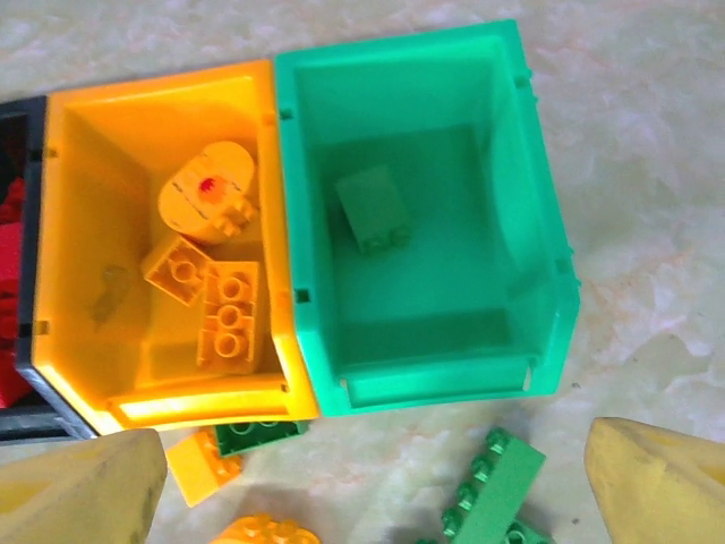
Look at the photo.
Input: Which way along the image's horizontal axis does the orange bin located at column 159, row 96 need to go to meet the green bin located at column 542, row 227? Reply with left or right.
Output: Right
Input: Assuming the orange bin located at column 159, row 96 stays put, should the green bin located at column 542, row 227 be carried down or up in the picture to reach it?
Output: Up
